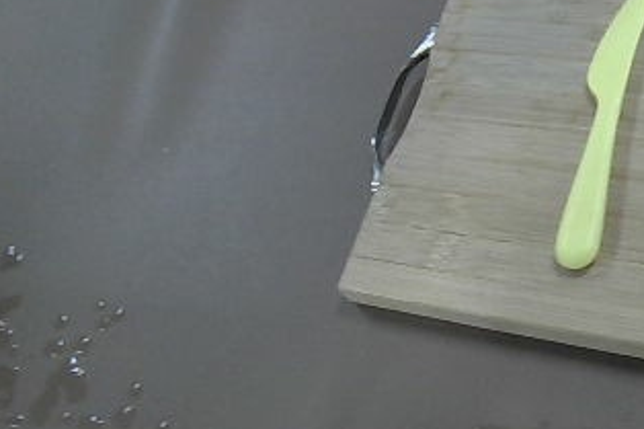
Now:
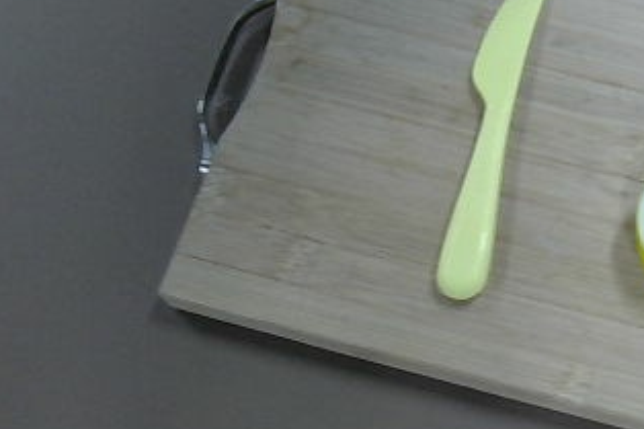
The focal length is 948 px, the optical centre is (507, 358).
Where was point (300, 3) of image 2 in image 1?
[448, 47]
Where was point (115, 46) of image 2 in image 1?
[313, 107]
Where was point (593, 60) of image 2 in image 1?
out of view
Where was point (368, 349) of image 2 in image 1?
[501, 320]
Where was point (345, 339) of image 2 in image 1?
[482, 313]
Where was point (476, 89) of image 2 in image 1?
[591, 91]
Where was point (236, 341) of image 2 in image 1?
[401, 327]
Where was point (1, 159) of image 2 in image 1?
[231, 204]
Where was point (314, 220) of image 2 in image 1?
[458, 219]
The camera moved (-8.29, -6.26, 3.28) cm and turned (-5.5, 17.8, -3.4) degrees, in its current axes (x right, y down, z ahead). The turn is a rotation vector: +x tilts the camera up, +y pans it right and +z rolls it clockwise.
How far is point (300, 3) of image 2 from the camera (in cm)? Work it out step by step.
Match in image 1: (448, 47)
Lens distortion: small
Without the rotation = (448, 47) rotated by (5.5, -17.8, 3.4) degrees = (152, -97)
Disparity in x = 152 - 300 = -148 px
Pixels from centre = 152 - 507 = -355 px
Depth = (focal length * move right - pixels from centre * move ahead) / disparity = (948 * (-8.29) - (-355) * 3.28) / (-148) = (-7858.92 - (-1164.4)) / (-148) = -6694.52 / (-148) = 45.2 cm
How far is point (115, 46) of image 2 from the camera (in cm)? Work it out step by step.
Match in image 1: (313, 107)
Lens distortion: small
Without the rotation = (313, 107) rotated by (5.5, -17.8, 3.4) degrees = (-18, -55)
Disparity in x = -18 - 115 = -133 px
Pixels from centre = -18 - 507 = -525 px
Depth = (focal length * move right - pixels from centre * move ahead) / disparity = (948 * (-8.29) - (-525) * 3.28) / (-133) = (-7858.92 - (-1722)) / (-133) = -6136.92 / (-133) = 46.1 cm
